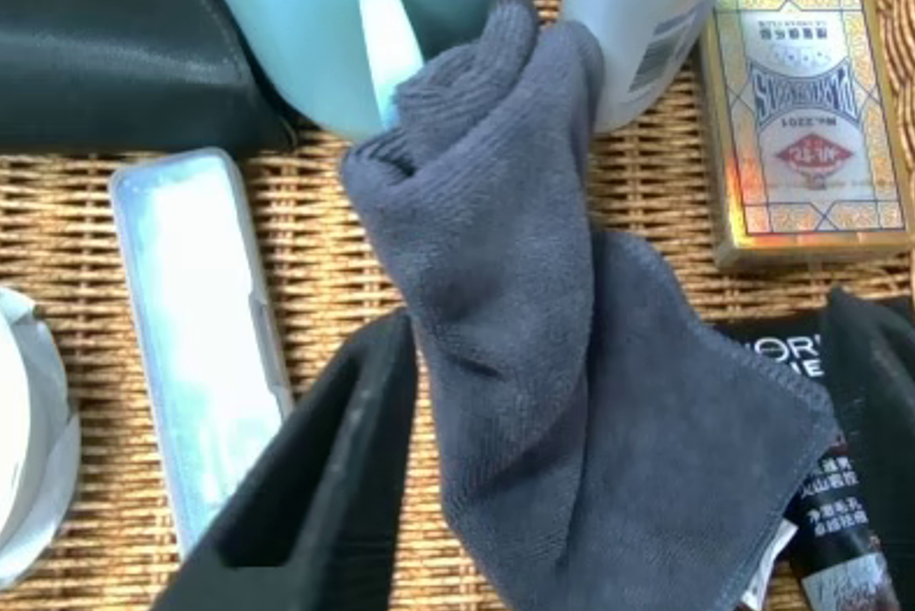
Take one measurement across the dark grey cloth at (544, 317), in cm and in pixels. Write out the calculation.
Physical span ≈ 15.0 cm
Edge pixels: (398, 91), (733, 608)
Apparent span = √((733 - 398)² + (608 - 91)²) = 616 px
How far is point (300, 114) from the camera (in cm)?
23.7
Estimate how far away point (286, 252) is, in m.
0.233
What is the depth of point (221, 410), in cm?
20.4
